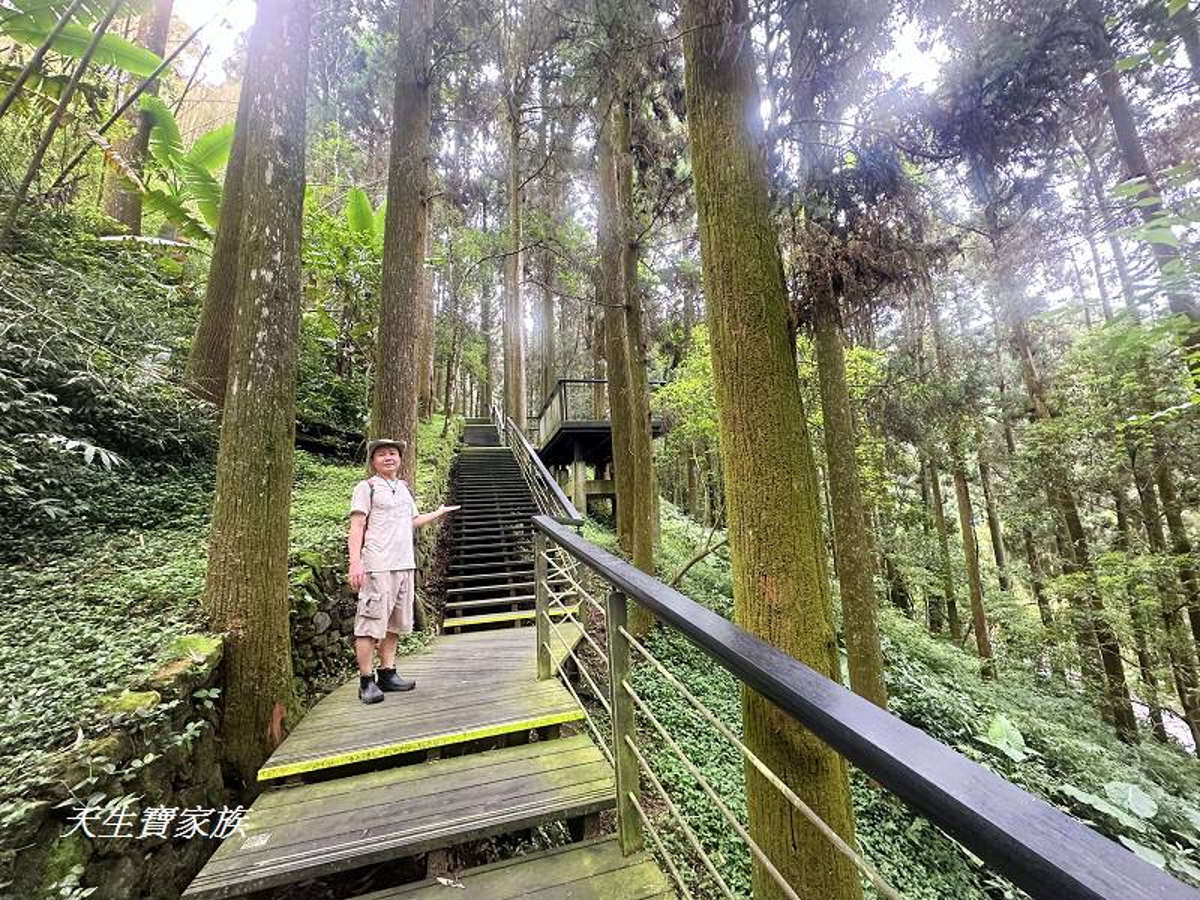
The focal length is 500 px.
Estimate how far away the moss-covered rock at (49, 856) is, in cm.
167.2
